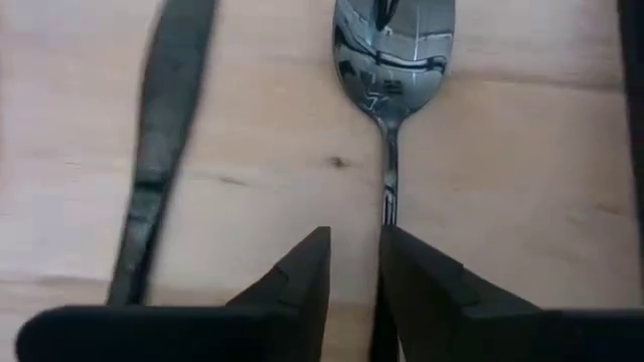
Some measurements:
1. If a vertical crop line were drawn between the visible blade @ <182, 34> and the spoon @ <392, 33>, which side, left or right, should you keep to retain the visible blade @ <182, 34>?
left
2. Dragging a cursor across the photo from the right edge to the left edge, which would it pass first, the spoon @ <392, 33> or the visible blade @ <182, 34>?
the spoon
